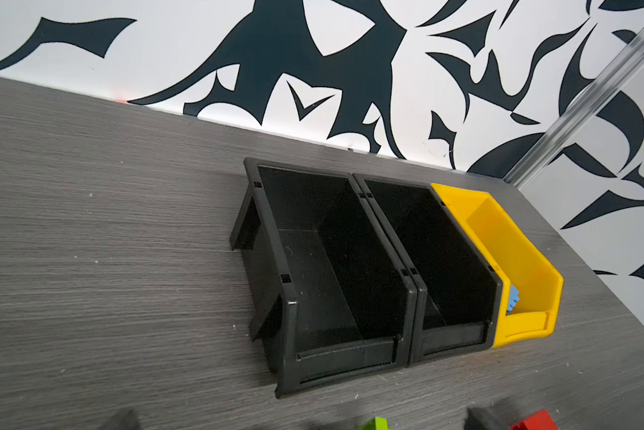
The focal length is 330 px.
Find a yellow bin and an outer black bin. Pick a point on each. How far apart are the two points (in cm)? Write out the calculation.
Yellow bin: pixel (523, 268), depth ≈ 41.3 cm
Outer black bin: pixel (327, 274), depth ≈ 36.0 cm
Gap in the image plane ≈ 24.7 cm
Depth gap = 41.3 - 36.0 = 5.3 cm
Straight-line distance = √(gap in the image plane² + depth gap²) = √(24.7² + 5.3²) = 25.3 cm
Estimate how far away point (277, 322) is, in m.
0.255
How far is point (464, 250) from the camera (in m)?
0.354
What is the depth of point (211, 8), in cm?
42.1
